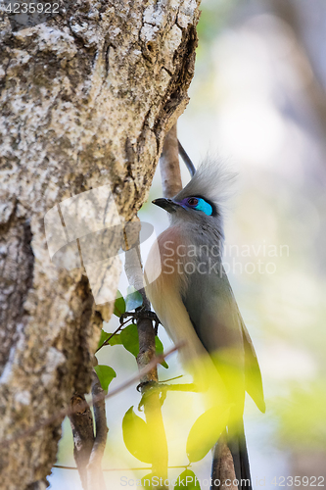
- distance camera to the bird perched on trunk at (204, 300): 54.0 cm.
